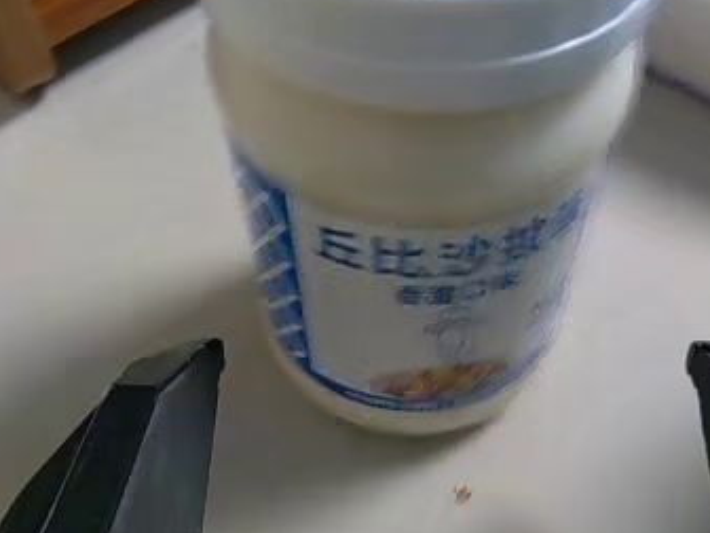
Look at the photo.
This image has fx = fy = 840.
Q1. does point column 415, row 491 exceed 20 cm in distance from the camera
A1. No

Q2. Camera-to-point column 499, row 517 range? Round it. Reply in plain English.
A2. In this image, the depth of point column 499, row 517 is roughly 14 cm.

Q3. Say the depth of point column 362, row 409. Round it. Reply in plain English.
A3. Along the camera's viewing axis, point column 362, row 409 is 14 cm out.

Q4. Judging from the image, how far is point column 499, row 517 from point column 79, row 89? Round it. Reply in plain English.
A4. From point column 499, row 517 to point column 79, row 89 it is 15 cm.

Q5. I'm checking: point column 309, row 204 further than 30 cm from the camera?
A5. No

